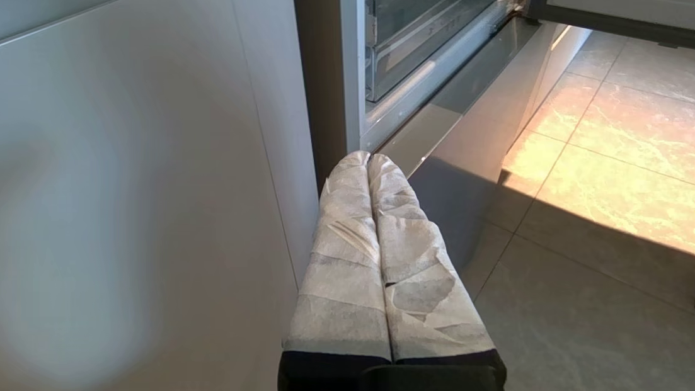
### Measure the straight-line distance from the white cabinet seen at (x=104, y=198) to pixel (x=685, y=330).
approx 1.356 m

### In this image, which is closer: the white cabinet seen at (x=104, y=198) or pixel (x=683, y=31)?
Looks like the white cabinet seen at (x=104, y=198).

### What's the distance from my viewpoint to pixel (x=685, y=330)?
The camera is 1.078 m from pixel (x=685, y=330).

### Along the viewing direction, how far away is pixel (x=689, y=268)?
Approximately 1.195 m.

